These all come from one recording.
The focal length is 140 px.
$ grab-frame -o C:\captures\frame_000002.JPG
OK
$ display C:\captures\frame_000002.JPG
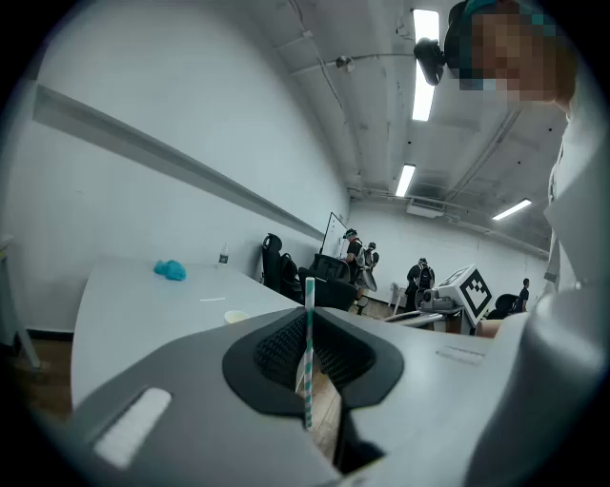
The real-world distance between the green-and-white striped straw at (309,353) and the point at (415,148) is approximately 12 ft.
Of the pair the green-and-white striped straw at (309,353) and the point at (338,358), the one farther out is the green-and-white striped straw at (309,353).
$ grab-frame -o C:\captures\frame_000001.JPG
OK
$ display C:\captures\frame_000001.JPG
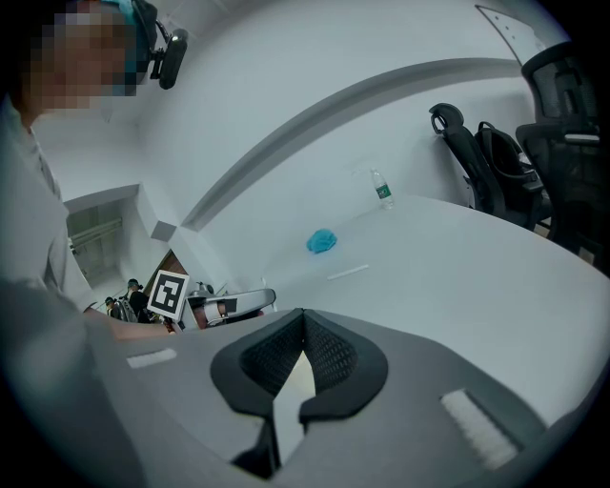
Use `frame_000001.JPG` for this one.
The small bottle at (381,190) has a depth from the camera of 2 ft.
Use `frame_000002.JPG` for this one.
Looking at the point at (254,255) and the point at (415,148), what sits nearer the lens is the point at (254,255).
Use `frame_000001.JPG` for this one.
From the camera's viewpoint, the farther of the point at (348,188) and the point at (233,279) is the point at (233,279).
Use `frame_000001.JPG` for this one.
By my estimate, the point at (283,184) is 3 ft from the camera.
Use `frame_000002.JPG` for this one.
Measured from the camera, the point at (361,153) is 9 ft away.
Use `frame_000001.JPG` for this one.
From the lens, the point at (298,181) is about 3 ft away.
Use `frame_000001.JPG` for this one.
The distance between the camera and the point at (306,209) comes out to 4 ft.
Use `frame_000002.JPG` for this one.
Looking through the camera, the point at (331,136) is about 8 ft away.
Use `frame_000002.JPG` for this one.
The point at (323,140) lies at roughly 8 ft from the camera.
